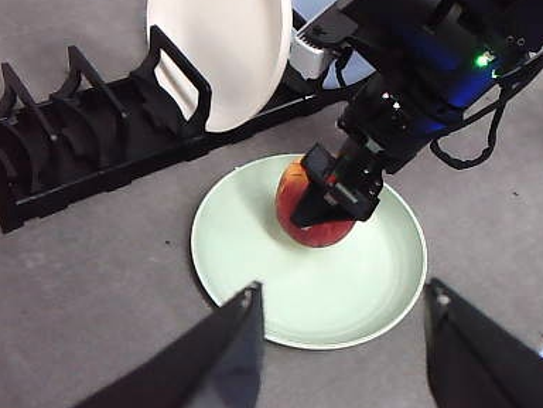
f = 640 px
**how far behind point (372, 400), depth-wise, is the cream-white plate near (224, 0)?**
roughly 12.6cm

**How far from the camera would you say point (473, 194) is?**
roughly 63.3cm

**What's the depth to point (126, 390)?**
roughly 9.2cm

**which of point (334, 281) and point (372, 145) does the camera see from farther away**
point (334, 281)

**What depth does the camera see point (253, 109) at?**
roughly 57.1cm

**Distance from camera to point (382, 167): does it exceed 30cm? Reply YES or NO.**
YES

